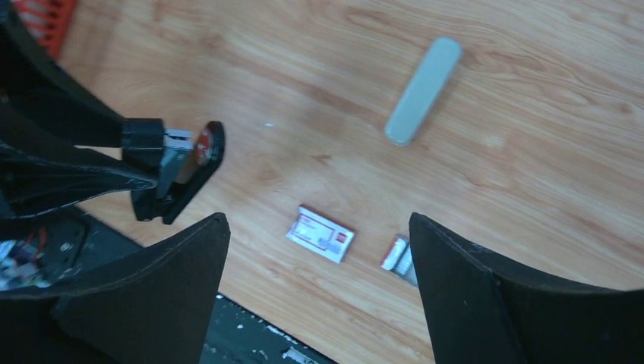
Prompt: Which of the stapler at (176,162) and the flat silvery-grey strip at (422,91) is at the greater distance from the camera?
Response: flat silvery-grey strip

